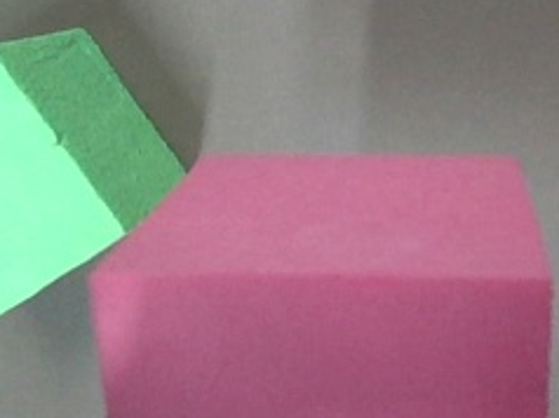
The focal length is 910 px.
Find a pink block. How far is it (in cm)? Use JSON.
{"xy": [322, 327], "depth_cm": 11.8}
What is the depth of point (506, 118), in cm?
28.3
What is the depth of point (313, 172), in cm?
16.4
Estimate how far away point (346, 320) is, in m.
0.118
